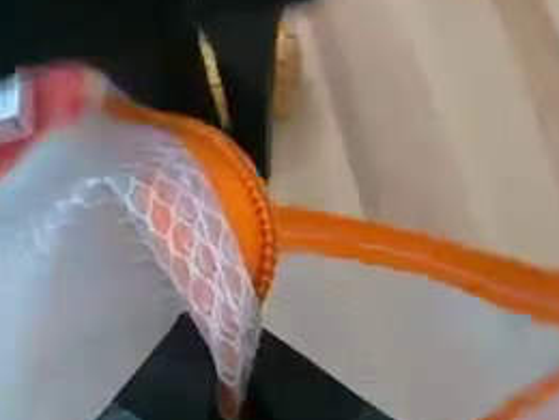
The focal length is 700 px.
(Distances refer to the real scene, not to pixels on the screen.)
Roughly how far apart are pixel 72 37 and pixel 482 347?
8.70 inches

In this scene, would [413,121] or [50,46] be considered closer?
[50,46]

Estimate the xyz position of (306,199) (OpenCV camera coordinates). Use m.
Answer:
(0.011, -0.005, 0.326)

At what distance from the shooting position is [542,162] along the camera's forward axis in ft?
1.041

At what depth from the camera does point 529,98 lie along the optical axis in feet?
1.093

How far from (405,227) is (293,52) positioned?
0.304 feet

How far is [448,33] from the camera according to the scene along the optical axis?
35.7cm

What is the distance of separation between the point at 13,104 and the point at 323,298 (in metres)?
0.173

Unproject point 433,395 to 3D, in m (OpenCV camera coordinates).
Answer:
(0.057, 0.071, 0.278)

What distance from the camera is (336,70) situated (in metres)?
0.357

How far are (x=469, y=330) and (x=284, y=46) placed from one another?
145 mm

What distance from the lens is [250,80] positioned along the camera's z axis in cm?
18.3

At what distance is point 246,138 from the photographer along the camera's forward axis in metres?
0.196

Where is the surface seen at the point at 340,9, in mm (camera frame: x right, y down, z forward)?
(30, -104, 375)

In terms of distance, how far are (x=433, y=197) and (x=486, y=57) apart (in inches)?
3.07

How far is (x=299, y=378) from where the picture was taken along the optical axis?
0.270 feet

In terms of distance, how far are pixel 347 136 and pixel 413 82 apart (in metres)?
0.042

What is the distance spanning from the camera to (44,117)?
0.343 meters

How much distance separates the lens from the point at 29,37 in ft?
0.358

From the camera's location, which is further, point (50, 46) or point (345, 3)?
point (345, 3)
